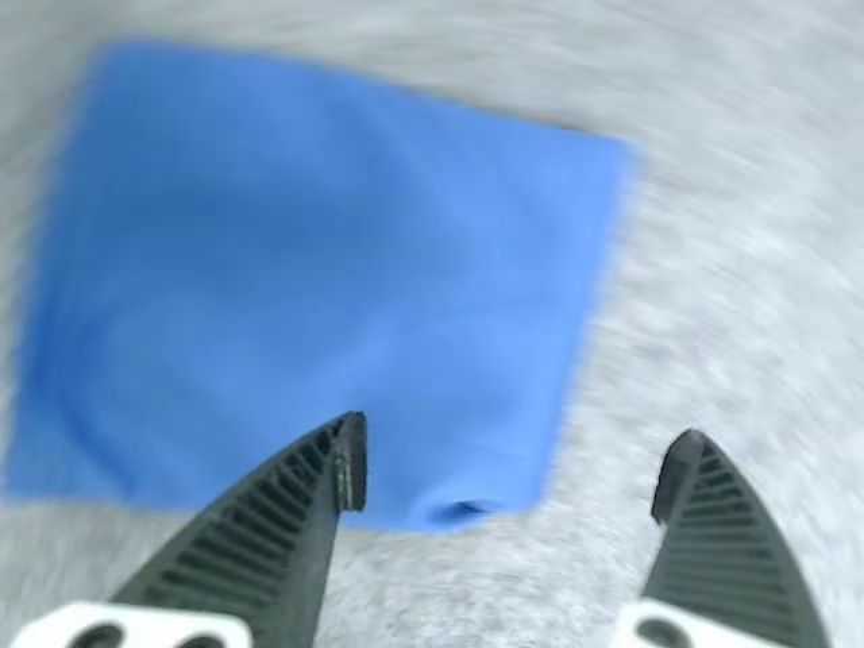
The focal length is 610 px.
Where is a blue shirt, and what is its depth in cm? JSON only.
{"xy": [324, 269], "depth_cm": 22.1}
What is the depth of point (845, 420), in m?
0.21
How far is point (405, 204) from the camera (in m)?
0.22
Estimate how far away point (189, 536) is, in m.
0.09
